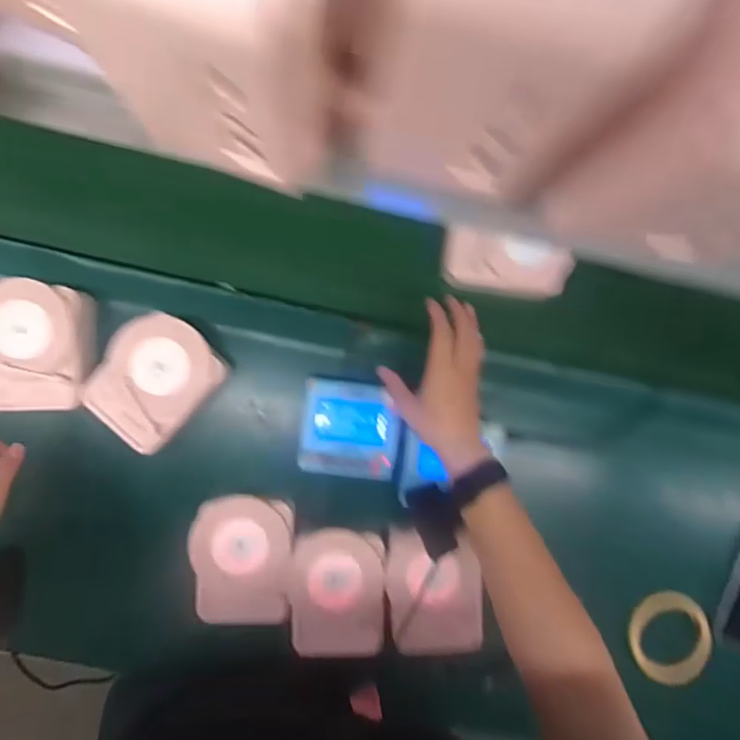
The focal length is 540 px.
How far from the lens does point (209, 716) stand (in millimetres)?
622

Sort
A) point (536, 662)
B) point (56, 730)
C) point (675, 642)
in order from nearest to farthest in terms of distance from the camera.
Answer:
point (536, 662) < point (56, 730) < point (675, 642)

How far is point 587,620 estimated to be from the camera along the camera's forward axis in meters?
0.436

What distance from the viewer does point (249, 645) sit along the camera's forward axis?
0.651 m

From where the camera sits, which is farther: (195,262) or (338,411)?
(195,262)

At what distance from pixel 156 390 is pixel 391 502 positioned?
289 millimetres

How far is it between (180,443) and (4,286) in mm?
248

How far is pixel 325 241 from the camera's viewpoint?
63.7cm

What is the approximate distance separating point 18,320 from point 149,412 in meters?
0.160

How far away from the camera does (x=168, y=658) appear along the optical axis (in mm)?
632

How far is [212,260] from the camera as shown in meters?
0.644

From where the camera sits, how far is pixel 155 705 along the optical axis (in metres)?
0.612

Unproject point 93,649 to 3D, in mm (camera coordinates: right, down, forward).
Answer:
(-308, 312, 605)

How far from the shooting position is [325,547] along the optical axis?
57.2 centimetres

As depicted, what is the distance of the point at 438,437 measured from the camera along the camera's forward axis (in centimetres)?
50.8

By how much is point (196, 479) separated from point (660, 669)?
0.587 meters

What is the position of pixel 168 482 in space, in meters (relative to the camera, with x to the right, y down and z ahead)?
(-0.243, 0.137, 0.657)

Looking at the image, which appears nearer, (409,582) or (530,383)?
(409,582)

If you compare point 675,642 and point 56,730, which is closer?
point 56,730

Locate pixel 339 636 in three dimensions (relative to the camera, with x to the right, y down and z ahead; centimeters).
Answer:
(-3.3, 28.6, 58.4)

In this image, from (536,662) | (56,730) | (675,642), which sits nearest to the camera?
(536,662)

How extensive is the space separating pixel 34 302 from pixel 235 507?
292 millimetres

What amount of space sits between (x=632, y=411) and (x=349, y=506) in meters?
0.365
